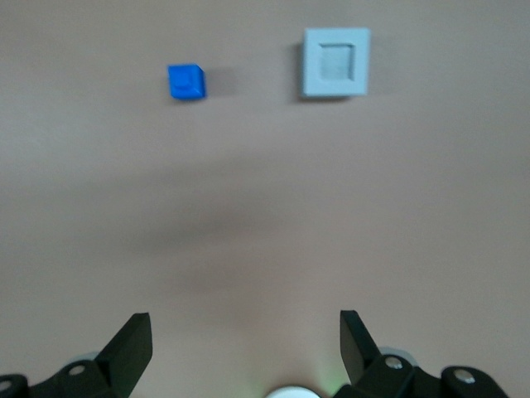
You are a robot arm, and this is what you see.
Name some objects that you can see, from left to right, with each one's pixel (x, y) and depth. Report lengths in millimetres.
- blue cube: [187, 81]; 464 mm
- light blue square block: [335, 62]; 466 mm

